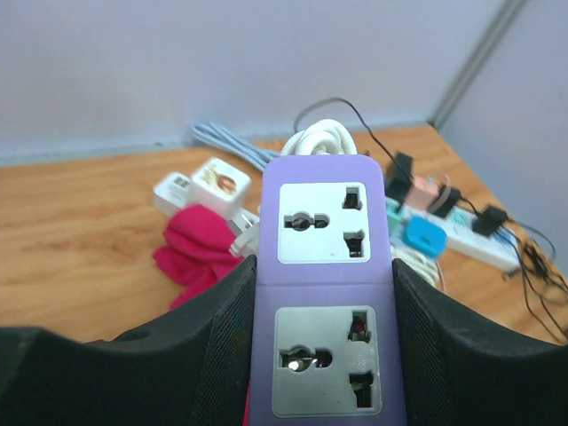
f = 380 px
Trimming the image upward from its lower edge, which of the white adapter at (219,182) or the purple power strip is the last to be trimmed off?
the white adapter

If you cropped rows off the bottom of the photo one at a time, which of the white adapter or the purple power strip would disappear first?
the purple power strip

